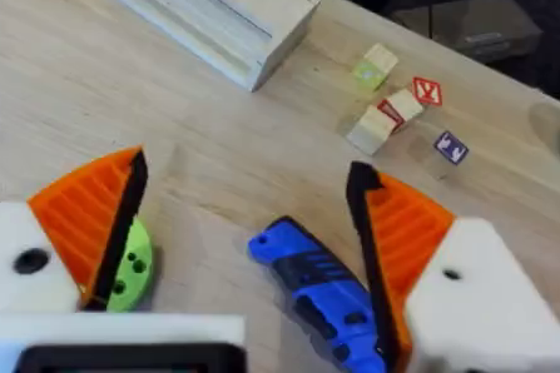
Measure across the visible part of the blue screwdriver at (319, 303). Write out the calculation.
True span: about 4.9 cm
Opposite edges: (301, 319), (353, 277)
Span in pixels = sqrt((353 - 301)^2 + (319 - 277)^2) = 67 px
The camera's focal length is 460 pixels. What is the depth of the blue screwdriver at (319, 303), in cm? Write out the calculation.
Distance from the camera = focal length * true span / span in pixels = 460 * 4.9 / 67 = 33.6 cm
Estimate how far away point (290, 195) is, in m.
0.398
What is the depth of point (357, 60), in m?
0.498
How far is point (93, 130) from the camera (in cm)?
38.3
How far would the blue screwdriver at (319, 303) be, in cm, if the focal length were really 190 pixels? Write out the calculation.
Distance from the camera = focal length * true span / span in pixels = 190 * 4.9 / 67 = 13.9 cm
